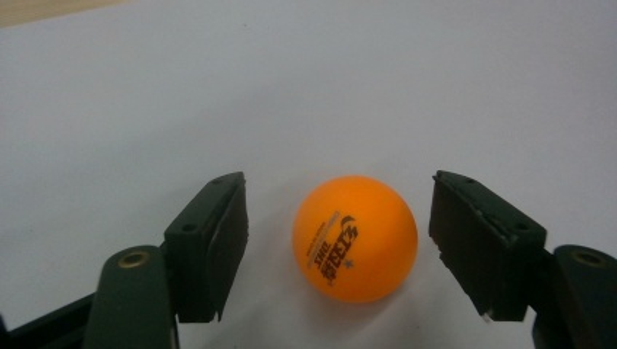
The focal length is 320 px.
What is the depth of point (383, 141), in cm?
15.2
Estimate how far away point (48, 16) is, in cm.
19.4
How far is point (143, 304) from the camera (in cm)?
5.3
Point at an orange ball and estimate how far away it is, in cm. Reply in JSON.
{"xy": [354, 242], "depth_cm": 8.5}
